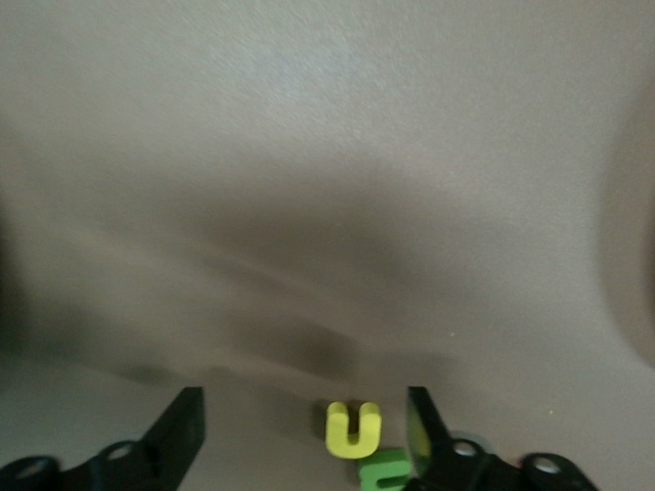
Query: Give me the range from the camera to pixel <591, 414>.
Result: 7.2 inches.
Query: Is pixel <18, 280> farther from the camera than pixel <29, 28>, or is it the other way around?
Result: Pixel <18, 280>.
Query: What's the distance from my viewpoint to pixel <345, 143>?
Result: 5.7 inches.
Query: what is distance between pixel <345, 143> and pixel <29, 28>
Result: 4.4 inches.
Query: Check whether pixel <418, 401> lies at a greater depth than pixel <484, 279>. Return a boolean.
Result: False
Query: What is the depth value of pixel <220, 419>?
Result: 6.9 inches.
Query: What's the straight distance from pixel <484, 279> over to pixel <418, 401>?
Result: 2.3 inches.
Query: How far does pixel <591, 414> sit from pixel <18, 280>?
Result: 10.0 inches.
